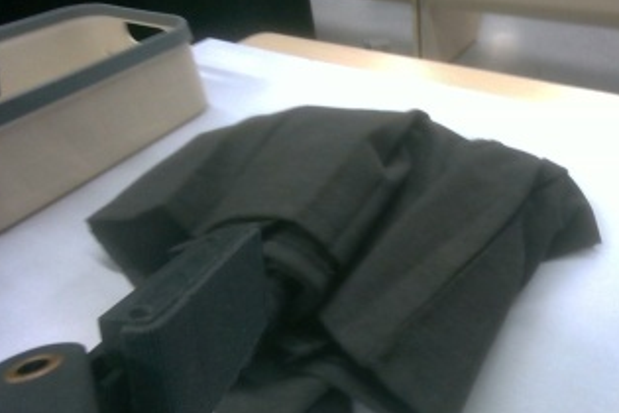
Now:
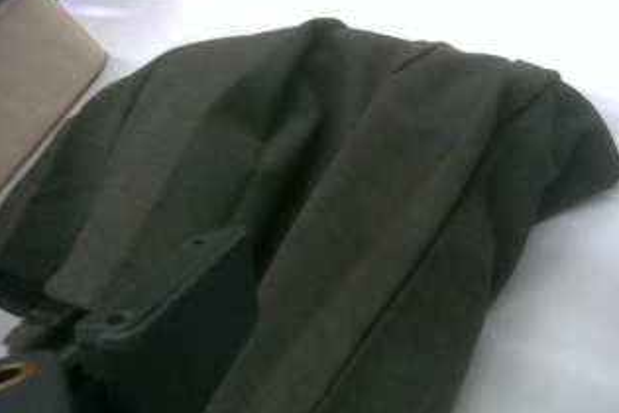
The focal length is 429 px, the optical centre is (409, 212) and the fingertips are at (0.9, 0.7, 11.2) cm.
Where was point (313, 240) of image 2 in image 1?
[418, 224]
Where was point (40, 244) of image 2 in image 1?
[195, 201]
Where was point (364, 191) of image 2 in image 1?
[452, 204]
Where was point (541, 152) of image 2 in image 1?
[555, 211]
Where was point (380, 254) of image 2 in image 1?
[460, 240]
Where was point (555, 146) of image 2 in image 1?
[563, 210]
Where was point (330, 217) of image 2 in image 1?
[430, 213]
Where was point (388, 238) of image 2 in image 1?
[463, 233]
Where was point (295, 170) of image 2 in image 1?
[398, 189]
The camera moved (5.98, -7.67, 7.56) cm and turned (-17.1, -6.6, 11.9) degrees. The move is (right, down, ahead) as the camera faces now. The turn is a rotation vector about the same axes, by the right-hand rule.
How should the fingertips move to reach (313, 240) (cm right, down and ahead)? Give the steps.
Match in image 1: (418, 224)
Lens distortion: small
With the camera's turn undone = (418, 224) rotated by (17.1, 6.6, -11.9) degrees = (458, 86)
Shift in y = 86 - 240 = -154 px
Pixels from centre = 86 - 212 = -126 px
Depth = (focal length * move down - pixels from centre * move ahead) / shift = (429 * (-7.67) - (-126) * 7.56) / (-154) = (-3290.43 - (-952.56)) / (-154) = -2337.87 / (-154) = 15.2 cm
Right of the camera = (x - centre x) * depth / focal length = (313 - 409) * 15.2 / 429 = -3.4 cm
Down from the camera = (y - centre y) * depth / focal length = (240 - 212) * 15.2 / 429 = 1.0 cm
From the fingertips = (right, down, depth) - fingertips = (-3.4, 1.0, 15.2) - (0.9, 0.7, 11.2) = (-4.3, 0.3, 4.0) cm
If I closed now, would that point be between the fingertips? no
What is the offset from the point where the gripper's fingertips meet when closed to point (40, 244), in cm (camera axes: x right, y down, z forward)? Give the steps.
Match in image 1: (195, 201)
Lens distortion: small
With the camera's turn undone = (195, 201) rotated by (17.1, 6.6, -11.9) degrees = (236, 113)
Shift in x = 236 - 40 = 196 px
Pixels from centre = 236 - 409 = -173 px
Depth = (focal length * move right - pixels from centre * move ahead) / shift = (429 * 5.98 - (-173) * 7.56) / 196 = (2565.42 - (-1307.88)) / 196 = 3873.3 / 196 = 19.8 cm
Right of the camera: about -17.3 cm
Down from the camera: about 1.5 cm
From the fingertips = (right, down, depth) - fingertips = (-17.3, 1.5, 19.8) - (0.9, 0.7, 11.2) = (-18.2, 0.8, 8.6) cm
If I closed now, would that point be between the fingertips? no
